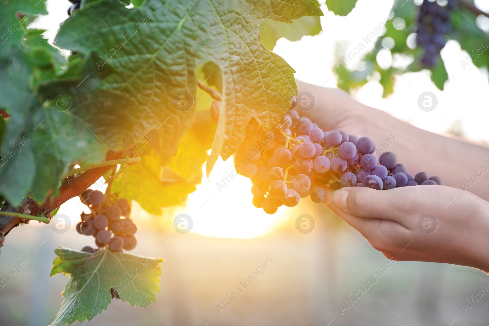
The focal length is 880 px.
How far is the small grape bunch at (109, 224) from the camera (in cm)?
70.2
